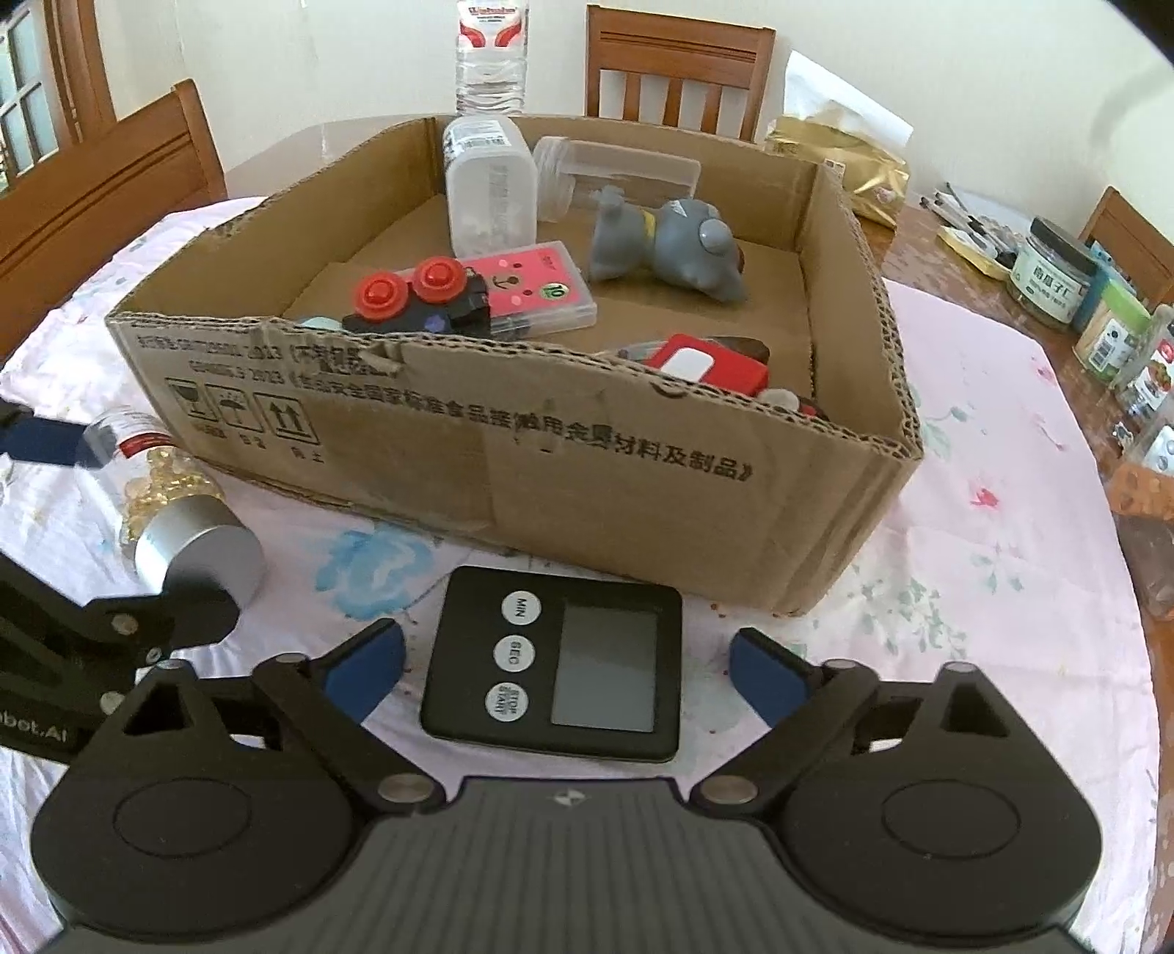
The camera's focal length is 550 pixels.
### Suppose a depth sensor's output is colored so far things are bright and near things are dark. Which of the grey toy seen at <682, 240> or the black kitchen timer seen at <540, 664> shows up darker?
the black kitchen timer

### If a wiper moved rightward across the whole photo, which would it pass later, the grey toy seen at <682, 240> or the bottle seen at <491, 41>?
the grey toy

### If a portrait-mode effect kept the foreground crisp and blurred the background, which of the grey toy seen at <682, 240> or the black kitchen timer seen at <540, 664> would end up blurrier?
the grey toy

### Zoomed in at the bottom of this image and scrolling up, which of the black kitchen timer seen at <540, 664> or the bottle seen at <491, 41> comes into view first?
the black kitchen timer

